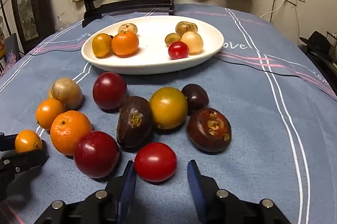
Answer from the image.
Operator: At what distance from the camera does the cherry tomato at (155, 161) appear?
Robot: 10 centimeters
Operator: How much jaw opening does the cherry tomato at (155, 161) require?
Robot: 3 centimeters
